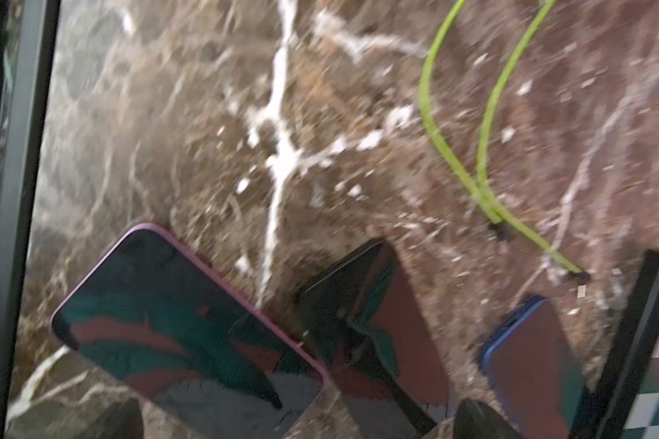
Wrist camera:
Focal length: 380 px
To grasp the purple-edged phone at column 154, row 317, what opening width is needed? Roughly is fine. The true width of the purple-edged phone at column 154, row 317 is 7 cm.
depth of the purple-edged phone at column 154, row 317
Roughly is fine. The distance between the camera and the purple-edged phone at column 154, row 317 comes out to 20 cm.
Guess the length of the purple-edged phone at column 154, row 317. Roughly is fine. The physical length of the purple-edged phone at column 154, row 317 comes to roughly 15 cm.
